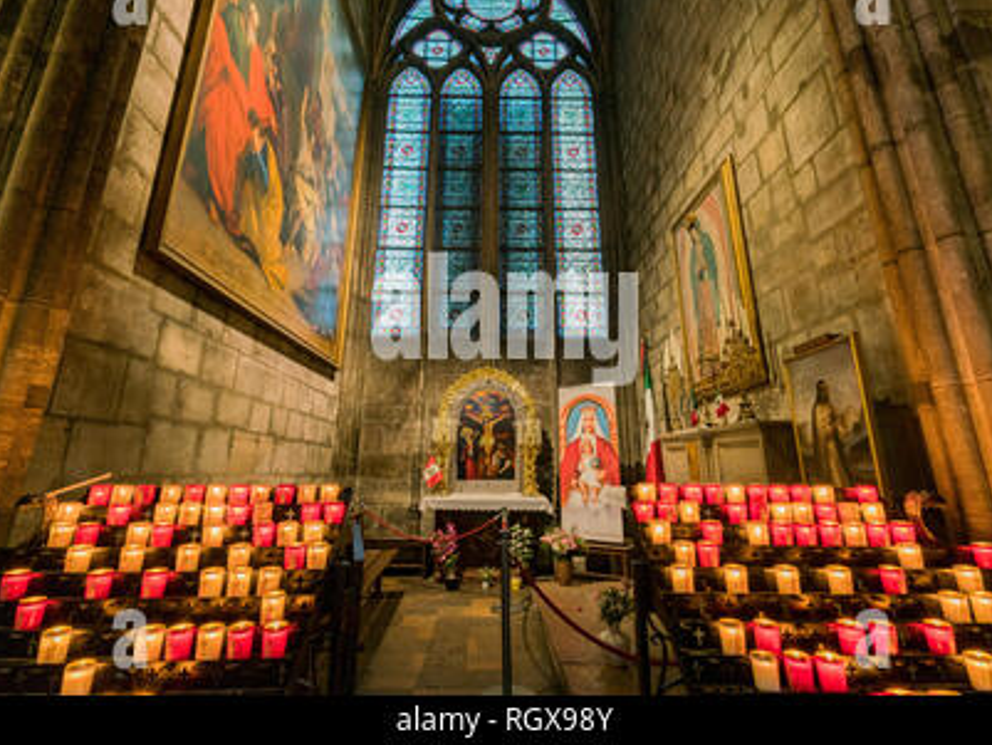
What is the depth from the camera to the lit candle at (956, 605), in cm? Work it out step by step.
Opposite edges: (936, 595), (971, 622)
Actual size parallel to the image plane ≈ 16.9 cm
Apparent size = sqrt((971 - 936)^2 + (622 - 595)^2) = 44 px
Focal length ≈ 440 px
Distance = focal length * actual size / apparent size = 440 * 16.9 / 44 = 169.0 cm
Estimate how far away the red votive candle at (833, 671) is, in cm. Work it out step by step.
Opposite edges: (828, 650), (828, 693)
Actual size parallel to the image plane ≈ 13.3 cm
Apparent size = 693 - 650 = 43 px
Distance = focal length * actual size / apparent size = 440 * 13.3 / 43 = 136.1 cm
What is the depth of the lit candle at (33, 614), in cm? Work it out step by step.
Opposite edges: (14, 613), (46, 613)
Actual size parallel to the image plane ≈ 11.1 cm
Apparent size = 46 - 14 = 32 px
Distance = focal length * actual size / apparent size = 440 * 11.1 / 32 = 152.6 cm
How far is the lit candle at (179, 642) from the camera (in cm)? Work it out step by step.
Opposite edges: (179, 623), (179, 662)
Actual size parallel to the image plane ≈ 13.1 cm
Apparent size = 662 - 623 = 39 px
Distance = focal length * actual size / apparent size = 440 * 13.1 / 39 = 147.8 cm
